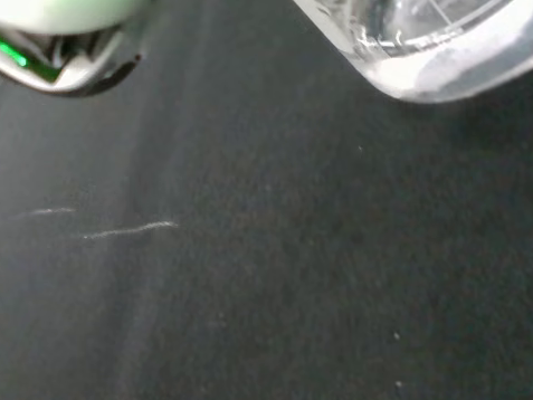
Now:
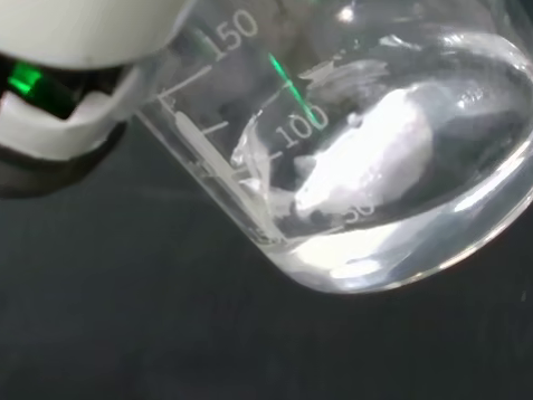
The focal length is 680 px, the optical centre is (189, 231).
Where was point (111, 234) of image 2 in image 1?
[42, 324]
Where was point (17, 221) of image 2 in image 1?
out of view
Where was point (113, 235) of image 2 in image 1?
[44, 325]
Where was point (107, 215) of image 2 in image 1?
[40, 293]
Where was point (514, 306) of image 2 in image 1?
out of view
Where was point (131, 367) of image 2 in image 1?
out of view
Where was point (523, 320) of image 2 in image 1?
out of view
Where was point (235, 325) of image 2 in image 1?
out of view
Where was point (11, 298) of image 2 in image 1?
out of view
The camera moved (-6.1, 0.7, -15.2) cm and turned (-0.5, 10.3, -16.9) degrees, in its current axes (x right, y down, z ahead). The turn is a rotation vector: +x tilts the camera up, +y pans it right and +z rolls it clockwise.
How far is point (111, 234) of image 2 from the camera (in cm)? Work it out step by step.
Same point in image 1: (42, 324)
Lens distortion: small
Corrected for the turn = (42, 324) rotated by (0.5, -10.3, 16.9) degrees = (-112, 255)
Shift in x = -112 - 111 = -223 px
Pixels from centre = -112 - 189 = -301 px
Depth = (focal length * move right - pixels from centre * move ahead) / shift = (680 * (-6.1) - (-301) * (-15.2)) / (-223) = (-4148 - 4575.2) / (-223) = -8723.2 / (-223) = 39.1 cm
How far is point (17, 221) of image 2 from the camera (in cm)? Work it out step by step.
Same point in image 1: out of view, so can't triangulate
Depth ~ 44.7 cm
